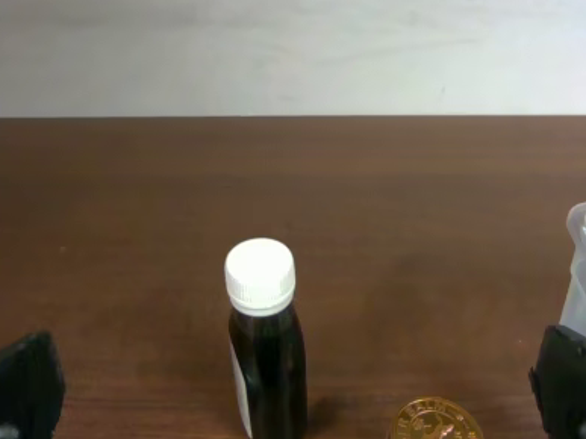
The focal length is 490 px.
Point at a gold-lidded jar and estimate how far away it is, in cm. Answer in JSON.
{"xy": [433, 427], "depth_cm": 20.5}
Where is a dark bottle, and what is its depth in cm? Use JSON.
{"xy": [267, 347], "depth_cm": 21.3}
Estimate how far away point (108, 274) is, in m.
0.371
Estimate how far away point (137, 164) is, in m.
0.522
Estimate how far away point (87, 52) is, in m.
0.592
